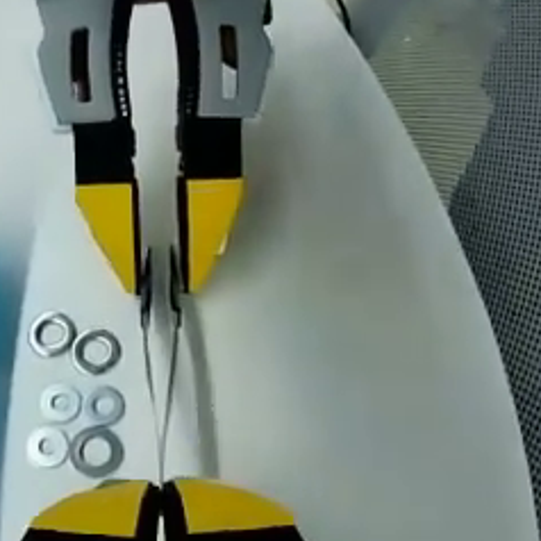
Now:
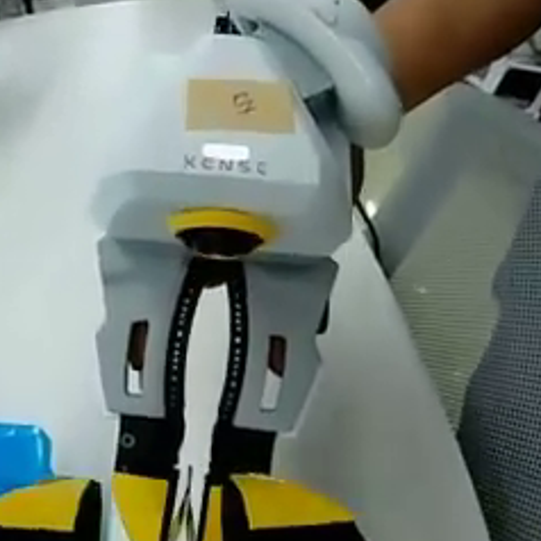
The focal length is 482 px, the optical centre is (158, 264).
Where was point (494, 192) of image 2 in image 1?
out of view
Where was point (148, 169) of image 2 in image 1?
moved
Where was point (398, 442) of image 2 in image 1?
[374, 199]
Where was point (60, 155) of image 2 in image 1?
out of view
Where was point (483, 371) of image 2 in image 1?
[467, 150]
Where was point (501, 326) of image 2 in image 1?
[486, 103]
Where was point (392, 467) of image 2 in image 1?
[367, 223]
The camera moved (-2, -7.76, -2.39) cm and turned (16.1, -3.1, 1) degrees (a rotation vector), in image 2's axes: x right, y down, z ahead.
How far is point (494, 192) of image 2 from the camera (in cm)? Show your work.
Same point in image 1: out of view, so can't triangulate
Depth by eye ≈ 28.9 cm
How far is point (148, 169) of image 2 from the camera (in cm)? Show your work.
Same point in image 1: it moved, so can't triangulate
Depth by eye ≈ 10.5 cm
